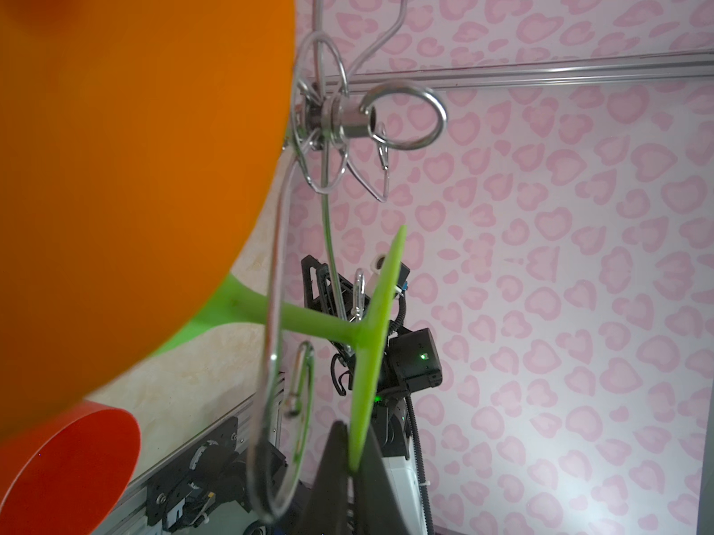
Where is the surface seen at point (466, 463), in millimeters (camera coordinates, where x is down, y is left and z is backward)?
(444, -262, -730)

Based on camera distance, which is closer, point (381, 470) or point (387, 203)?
point (381, 470)

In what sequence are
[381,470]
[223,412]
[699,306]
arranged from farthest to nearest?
1. [699,306]
2. [223,412]
3. [381,470]

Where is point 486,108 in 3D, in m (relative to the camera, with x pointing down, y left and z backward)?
(-0.345, -0.298, -0.702)

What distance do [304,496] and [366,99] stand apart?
566 mm

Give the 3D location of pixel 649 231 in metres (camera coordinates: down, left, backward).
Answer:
(-0.070, -0.606, -0.638)

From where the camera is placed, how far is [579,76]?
0.634m

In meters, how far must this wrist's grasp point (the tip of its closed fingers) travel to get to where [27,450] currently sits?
0.209

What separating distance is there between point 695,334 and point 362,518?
0.894 metres

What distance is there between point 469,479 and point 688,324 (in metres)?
0.557

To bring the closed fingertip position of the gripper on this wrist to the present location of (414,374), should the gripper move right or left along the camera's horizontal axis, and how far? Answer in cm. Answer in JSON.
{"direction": "right", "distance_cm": 8.1}

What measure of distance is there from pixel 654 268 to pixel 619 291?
0.076 metres

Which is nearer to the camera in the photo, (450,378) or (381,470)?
(381,470)

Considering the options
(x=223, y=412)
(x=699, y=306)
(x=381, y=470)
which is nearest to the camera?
(x=381, y=470)

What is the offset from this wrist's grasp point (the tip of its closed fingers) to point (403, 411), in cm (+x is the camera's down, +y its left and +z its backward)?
(14.7, -7.1, -34.6)

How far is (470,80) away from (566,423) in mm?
754

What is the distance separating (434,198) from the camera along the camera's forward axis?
0.741 metres

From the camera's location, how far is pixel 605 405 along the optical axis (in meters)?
0.667

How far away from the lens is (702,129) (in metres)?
0.608

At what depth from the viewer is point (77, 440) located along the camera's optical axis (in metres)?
0.235

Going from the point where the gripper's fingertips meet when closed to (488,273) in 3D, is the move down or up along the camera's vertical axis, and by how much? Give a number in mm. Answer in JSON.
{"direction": "up", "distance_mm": 38}

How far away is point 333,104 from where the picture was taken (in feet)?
0.392

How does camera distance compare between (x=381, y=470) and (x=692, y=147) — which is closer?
(x=381, y=470)

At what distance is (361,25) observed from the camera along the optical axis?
56.4cm

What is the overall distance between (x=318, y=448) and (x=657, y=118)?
1051 mm

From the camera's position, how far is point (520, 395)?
70.6 centimetres

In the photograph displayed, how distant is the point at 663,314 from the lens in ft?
2.098
